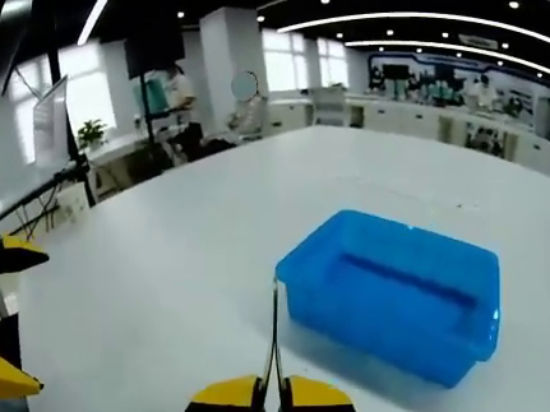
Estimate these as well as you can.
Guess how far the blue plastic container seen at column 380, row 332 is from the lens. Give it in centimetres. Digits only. 15.4
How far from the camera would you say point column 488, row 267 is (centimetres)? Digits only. 17.9
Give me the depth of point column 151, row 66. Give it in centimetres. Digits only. 149.4
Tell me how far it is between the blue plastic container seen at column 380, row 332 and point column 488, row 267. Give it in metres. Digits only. 0.125
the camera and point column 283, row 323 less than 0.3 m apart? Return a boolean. true
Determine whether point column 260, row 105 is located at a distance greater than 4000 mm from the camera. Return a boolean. false
